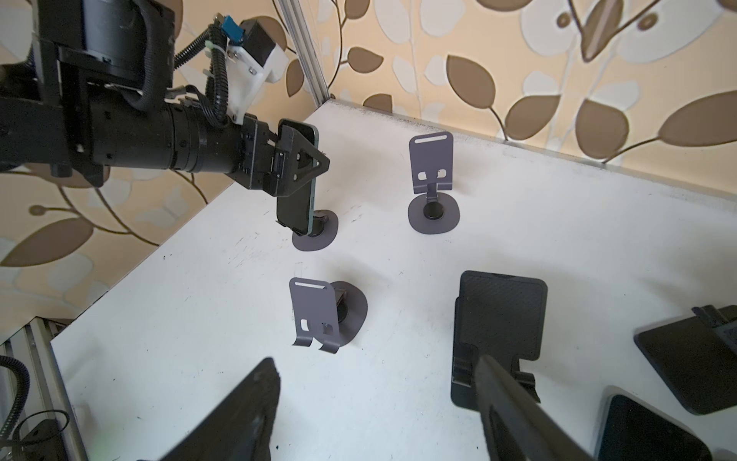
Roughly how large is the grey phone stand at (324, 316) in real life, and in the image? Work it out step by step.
Physical span ≈ 9.4 cm
Endpoints: (294, 314), (364, 319)
Span in the image = √((364 - 294)² + (319 - 314)²) = 70 px
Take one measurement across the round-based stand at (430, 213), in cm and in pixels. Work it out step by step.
Physical span ≈ 8.2 cm
Endpoints: (408, 215), (459, 212)
Span in the image = √((459 - 408)² + (215 - 212)²) = 51 px
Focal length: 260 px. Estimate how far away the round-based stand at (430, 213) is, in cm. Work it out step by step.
Depth = focal length · physical span / span in the image = 260 · 8.2 / 51 = 41.8 cm
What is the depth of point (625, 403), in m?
0.248
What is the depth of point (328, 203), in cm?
48.8
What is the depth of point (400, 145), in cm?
54.6
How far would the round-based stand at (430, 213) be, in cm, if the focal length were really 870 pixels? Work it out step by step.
Depth = focal length · physical span / span in the image = 870 · 8.2 / 51 = 139.9 cm
